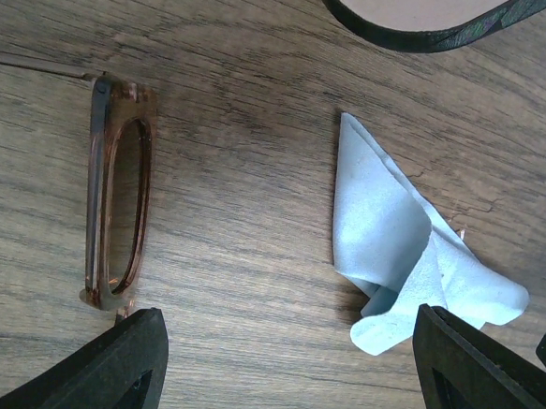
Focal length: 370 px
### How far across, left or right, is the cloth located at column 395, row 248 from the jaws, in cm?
Roughly 4.2 centimetres right for the cloth located at column 395, row 248.

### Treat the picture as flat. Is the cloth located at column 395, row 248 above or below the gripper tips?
The cloth located at column 395, row 248 appears above the gripper tips in the picture.

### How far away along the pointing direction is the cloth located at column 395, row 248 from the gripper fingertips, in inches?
I'd say 2.1 inches.

